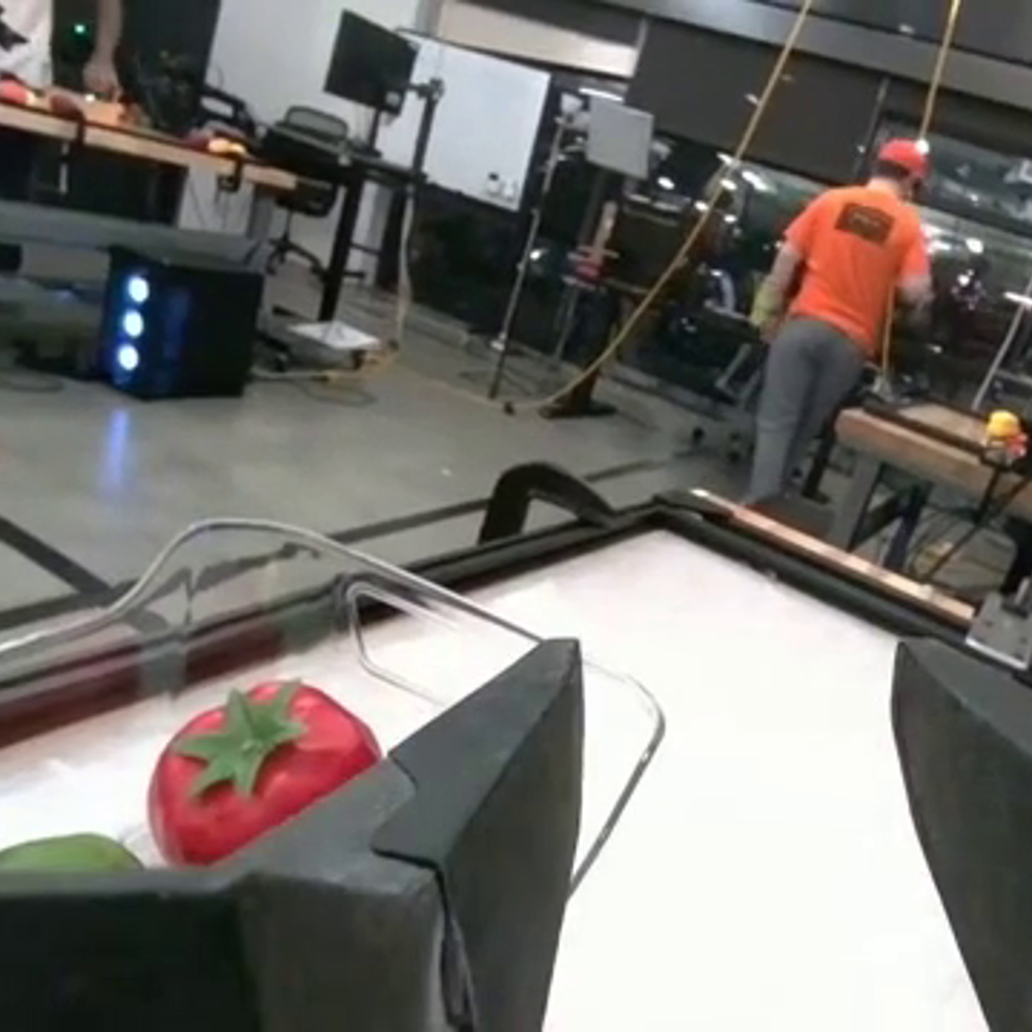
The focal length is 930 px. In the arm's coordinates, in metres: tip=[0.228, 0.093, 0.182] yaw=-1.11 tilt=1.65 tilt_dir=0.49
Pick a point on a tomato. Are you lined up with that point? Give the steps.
Tomato: pixel (259, 761)
Going straight down, the gripper lands: below the picture
Gap right in the picture ~ -0.093 m
Gap up in the picture ~ 0.146 m
Picture right, in the arm's axes = (cos(yaw), sin(yaw)) = (cos(-1.11), sin(-1.11)) = (0.445, -0.896)
Picture up, in the arm's axes = (-sin(yaw), cos(yaw)) = (0.896, 0.445)
Move = gap right * picture right + gap up * picture up = -0.093 * (0.445, -0.896) + 0.146 * (0.896, 0.445) = (0.089, 0.148) m
Target = tip + move = (0.228, 0.093) + (0.089, 0.148) = (0.317, 0.241) m
Distance to move = sqrt(0.089**2 + 0.148**2) = 0.173 m
Lined up (within 0.02 m)? 0.173 >= 0.02, so no
